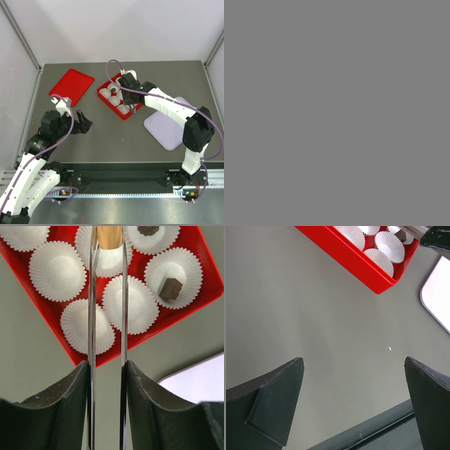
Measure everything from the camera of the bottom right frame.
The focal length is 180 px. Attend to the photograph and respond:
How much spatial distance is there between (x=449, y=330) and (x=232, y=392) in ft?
1.618

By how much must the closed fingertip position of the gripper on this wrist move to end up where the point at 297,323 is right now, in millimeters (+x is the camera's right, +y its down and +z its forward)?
(-83, -44, 178)

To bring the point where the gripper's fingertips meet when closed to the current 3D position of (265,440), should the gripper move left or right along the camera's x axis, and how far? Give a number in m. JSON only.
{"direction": "left", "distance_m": 0.048}

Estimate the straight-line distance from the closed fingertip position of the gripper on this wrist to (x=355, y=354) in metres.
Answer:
0.209

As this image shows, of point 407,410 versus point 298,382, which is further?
point 407,410

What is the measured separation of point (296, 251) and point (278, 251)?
0.031 meters

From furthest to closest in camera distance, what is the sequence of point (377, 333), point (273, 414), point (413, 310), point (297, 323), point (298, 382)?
1. point (413, 310)
2. point (377, 333)
3. point (297, 323)
4. point (298, 382)
5. point (273, 414)

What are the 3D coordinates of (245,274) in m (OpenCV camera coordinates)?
(-0.152, -0.104, 0.309)

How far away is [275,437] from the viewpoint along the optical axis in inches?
3.96

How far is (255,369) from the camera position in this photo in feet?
0.966

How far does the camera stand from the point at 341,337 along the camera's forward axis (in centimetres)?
35.1

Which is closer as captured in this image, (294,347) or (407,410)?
(294,347)

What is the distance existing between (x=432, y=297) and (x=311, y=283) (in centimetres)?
30.7

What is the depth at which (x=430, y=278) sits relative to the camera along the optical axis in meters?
0.454

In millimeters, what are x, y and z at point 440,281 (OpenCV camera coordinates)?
(275, -151, 465)

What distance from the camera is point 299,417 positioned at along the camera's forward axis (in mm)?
307

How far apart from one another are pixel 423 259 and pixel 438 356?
0.256m

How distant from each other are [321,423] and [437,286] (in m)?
0.429

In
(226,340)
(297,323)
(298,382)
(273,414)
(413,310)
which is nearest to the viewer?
(273,414)

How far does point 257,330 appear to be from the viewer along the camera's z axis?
30.3 centimetres

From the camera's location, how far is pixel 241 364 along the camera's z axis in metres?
0.290

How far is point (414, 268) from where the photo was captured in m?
0.442

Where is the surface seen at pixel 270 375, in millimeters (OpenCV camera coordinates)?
(-38, 21, 107)

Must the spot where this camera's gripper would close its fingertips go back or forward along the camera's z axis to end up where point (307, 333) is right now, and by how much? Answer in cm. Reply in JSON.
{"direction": "forward", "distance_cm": 18.2}

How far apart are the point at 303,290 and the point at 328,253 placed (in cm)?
9.5

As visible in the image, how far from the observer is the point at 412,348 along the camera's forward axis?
1.329ft

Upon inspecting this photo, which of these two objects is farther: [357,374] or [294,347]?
[357,374]
